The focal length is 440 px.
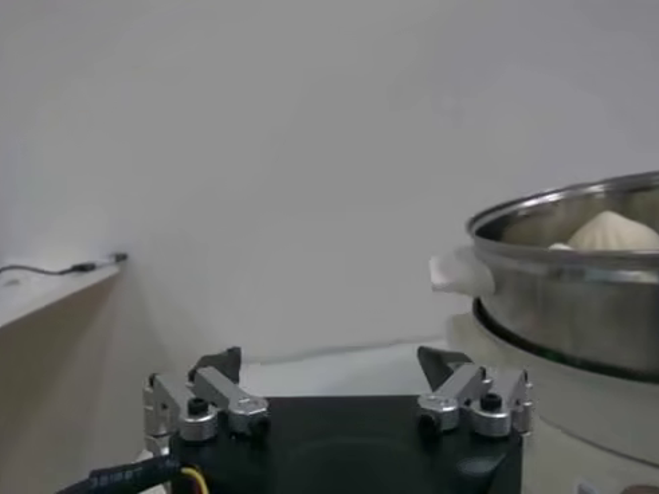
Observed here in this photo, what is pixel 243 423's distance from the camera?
0.497 ft

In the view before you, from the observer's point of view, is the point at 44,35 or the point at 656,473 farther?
the point at 44,35

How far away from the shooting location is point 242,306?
70.2 centimetres

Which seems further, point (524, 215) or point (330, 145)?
point (330, 145)

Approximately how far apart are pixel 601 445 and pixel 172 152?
624 millimetres

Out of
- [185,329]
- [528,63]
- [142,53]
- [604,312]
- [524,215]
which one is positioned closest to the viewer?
[604,312]

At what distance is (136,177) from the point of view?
2.221ft

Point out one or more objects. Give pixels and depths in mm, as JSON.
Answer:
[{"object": "steamer", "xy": [599, 302], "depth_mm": 249}]

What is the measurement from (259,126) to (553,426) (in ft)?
1.71

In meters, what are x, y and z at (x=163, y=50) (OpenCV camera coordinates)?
(-0.246, -0.289, 0.637)

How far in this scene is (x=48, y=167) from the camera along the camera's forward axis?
2.248ft

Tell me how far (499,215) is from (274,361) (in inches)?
17.39

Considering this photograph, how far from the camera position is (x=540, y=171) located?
627 mm

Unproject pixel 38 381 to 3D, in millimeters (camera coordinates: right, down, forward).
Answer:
(-520, 240, 752)

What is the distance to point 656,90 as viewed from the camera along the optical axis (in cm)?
58.9

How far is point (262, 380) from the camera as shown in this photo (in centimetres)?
65.5

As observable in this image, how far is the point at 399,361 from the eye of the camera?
63.5cm

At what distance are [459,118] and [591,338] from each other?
43.2 centimetres
